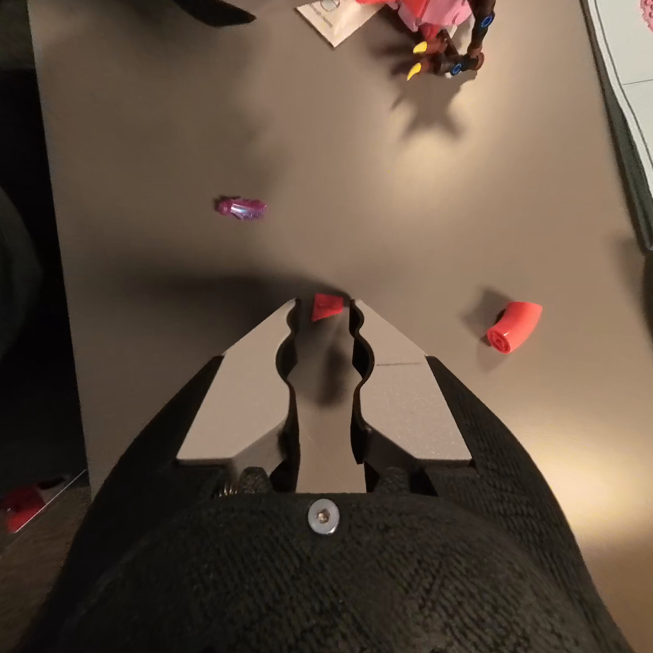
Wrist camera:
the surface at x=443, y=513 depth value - 5.1 centimetres
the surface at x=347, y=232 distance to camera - 15.9 centimetres
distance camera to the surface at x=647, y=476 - 14.7 centimetres
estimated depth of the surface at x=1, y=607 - 76.7 centimetres
